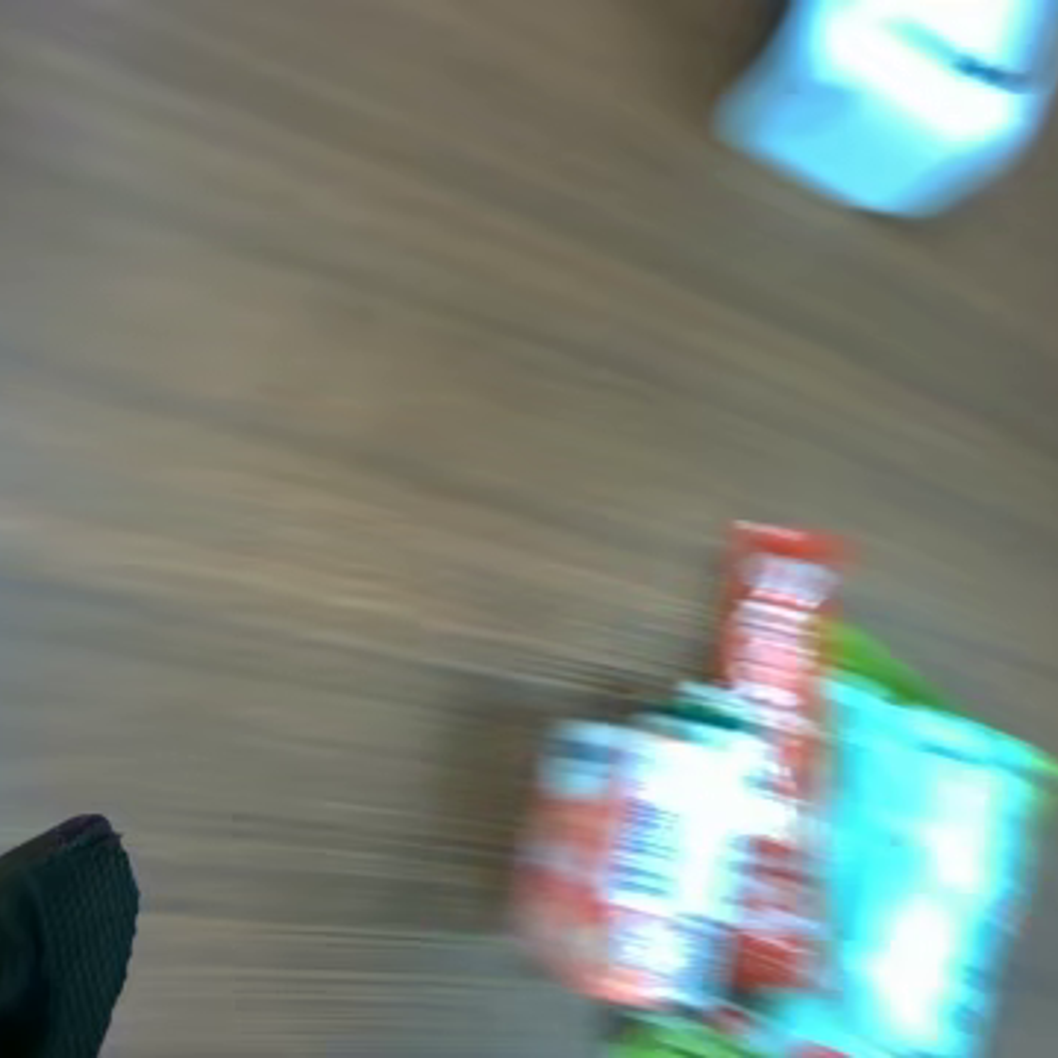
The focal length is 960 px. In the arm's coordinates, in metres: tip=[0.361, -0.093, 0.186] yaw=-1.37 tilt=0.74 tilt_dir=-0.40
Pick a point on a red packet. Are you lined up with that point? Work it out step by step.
Red packet: pixel (780, 568)
Spot straight below the gripper: (289, 728)
Error right in the image: about 0.171 m
Error up in the image: about 0.055 m
Image right, in the arm's axes = (cos(yaw), sin(yaw)) = (cos(-1.37), sin(-1.37)) = (0.199, -0.980)
Image up, in the arm's axes = (-sin(yaw), cos(yaw)) = (0.980, 0.199)
Move = error right * image right + error up * image up = 0.171 * (0.199, -0.980) + 0.055 * (0.980, 0.199) = (0.088, -0.157) m
New position = tip + move = (0.361, -0.093) + (0.088, -0.157) = (0.449, -0.250) m
Length of the move = sqrt(0.088^2 + (-0.157)^2) = 0.180 m
Lined up (within 0.02 m)? 0.180 >= 0.02, so no
